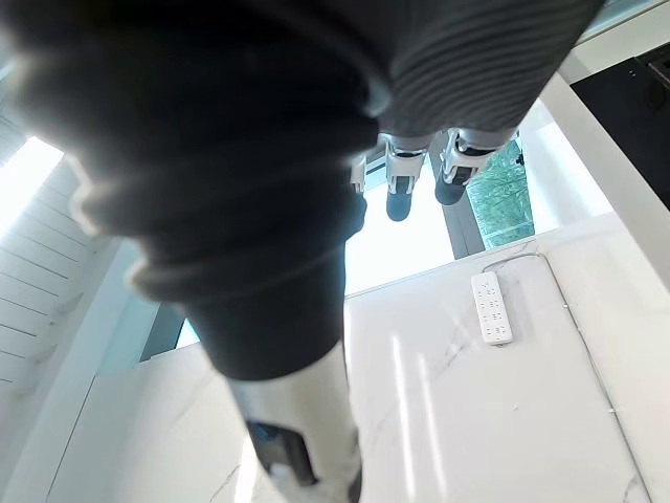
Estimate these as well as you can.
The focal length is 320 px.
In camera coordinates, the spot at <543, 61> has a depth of 2.7 inches.
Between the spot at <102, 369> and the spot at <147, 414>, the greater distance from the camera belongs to the spot at <102, 369>.
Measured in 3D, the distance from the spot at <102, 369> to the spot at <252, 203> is 80.0 inches.
